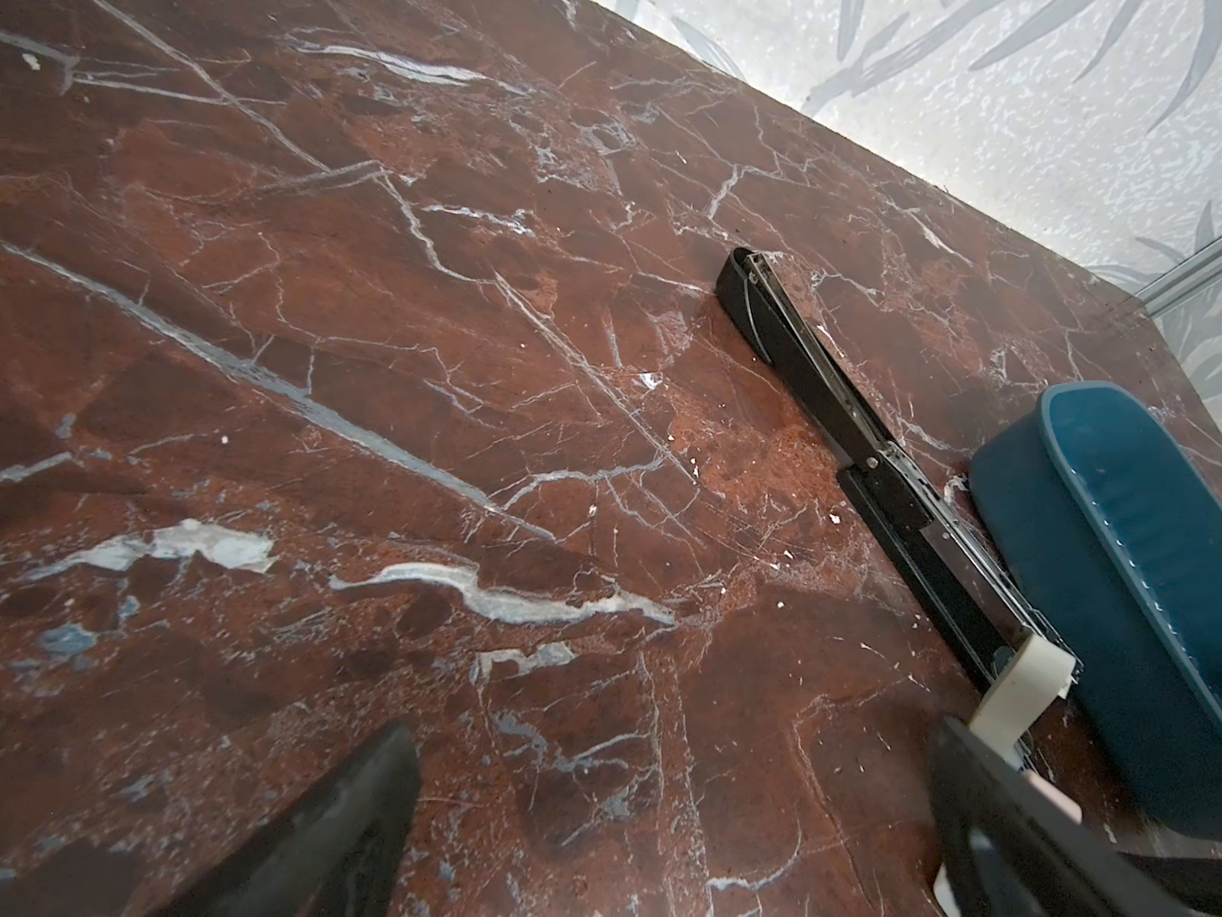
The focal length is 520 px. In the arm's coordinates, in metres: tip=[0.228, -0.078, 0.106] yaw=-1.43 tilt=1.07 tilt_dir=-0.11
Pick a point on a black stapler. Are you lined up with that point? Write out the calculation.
Black stapler: pixel (811, 365)
Going straight down, the gripper lands at: (537, 772)
Gap right in the image ≈ 0.126 m
Gap up in the image ≈ 0.187 m
Image right, in the arm's axes = (cos(yaw), sin(yaw)) = (cos(-1.43), sin(-1.43)) = (0.140, -0.990)
Image up, in the arm's axes = (-sin(yaw), cos(yaw)) = (0.990, 0.140)
Move = gap right × image right + gap up × image up = 0.126 × (0.140, -0.990) + 0.187 × (0.990, 0.140) = (0.203, -0.099) m
Goal = tip + move = (0.228, -0.078) + (0.203, -0.099) = (0.431, -0.177) m
Length of the move = √(0.203² + (-0.099)²) = 0.226 m
Lined up (within 0.02 m)? 0.226 ≥ 0.02, so no
